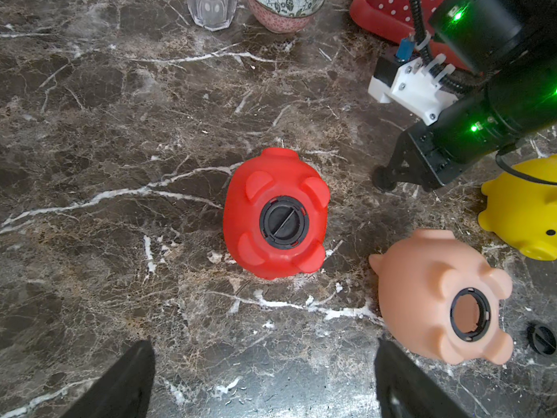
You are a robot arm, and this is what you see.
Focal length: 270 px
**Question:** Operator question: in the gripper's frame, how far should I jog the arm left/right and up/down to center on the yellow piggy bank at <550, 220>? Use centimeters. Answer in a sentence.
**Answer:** Go 31.8 cm right and 6.3 cm down.

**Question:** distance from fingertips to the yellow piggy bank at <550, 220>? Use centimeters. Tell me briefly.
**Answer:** Roughly 37.9 cm.

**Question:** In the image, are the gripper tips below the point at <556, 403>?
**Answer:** No.

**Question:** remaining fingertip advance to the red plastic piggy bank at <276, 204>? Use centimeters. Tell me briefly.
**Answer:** About 14.6 cm, forward only.

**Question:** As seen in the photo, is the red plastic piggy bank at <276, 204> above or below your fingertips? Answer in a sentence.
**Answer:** The red plastic piggy bank at <276, 204> appears above the fingertips in the photo.

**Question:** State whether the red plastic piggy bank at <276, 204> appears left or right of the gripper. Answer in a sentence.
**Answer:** Pretty sure it's right.

